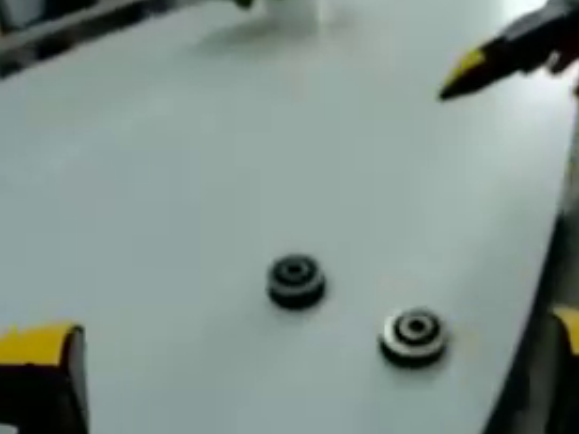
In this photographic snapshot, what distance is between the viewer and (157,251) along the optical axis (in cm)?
40.2

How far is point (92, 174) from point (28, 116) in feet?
1.099

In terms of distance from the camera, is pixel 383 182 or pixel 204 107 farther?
pixel 204 107

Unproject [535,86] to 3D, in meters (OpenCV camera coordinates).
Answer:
(0.351, -0.171, 0.562)

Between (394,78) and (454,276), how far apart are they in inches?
15.99

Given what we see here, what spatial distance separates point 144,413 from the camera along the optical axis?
0.885 ft

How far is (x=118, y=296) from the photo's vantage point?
36.0 centimetres

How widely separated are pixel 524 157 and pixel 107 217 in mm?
441

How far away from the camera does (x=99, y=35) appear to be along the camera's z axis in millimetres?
2485

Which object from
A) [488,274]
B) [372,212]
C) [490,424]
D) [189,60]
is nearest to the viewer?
[490,424]

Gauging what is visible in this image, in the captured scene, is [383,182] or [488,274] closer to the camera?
[488,274]

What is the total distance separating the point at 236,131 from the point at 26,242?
0.959 feet

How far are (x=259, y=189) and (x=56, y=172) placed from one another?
290 mm

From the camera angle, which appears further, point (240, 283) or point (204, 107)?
point (204, 107)

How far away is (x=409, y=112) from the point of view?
0.550m

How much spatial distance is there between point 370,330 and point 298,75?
1.648 ft

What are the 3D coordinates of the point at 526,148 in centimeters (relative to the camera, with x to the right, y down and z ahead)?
(25.8, -6.5, 44.6)

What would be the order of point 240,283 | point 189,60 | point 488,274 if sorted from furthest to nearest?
point 189,60, point 240,283, point 488,274

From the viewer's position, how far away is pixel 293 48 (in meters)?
0.833

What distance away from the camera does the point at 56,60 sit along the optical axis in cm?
104.0

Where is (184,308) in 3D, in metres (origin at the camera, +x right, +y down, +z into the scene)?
(-0.080, 0.073, 0.343)

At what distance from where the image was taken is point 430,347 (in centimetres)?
27.2

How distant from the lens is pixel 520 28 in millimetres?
281
